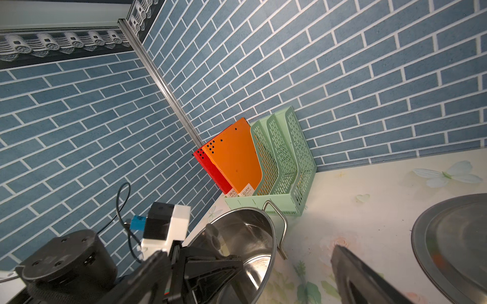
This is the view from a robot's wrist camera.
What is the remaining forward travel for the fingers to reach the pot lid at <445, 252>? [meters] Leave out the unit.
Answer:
0.142
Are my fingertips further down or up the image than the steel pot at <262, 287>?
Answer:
up
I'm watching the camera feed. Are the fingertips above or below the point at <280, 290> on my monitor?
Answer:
above
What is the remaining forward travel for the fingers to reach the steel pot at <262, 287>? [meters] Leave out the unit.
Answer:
0.092
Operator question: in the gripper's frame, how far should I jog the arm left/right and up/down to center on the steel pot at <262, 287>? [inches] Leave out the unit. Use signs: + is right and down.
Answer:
[+1.0, +7.9]
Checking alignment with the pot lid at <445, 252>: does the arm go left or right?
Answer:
right
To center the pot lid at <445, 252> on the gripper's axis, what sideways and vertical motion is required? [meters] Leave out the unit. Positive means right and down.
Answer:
[+0.356, +0.191]
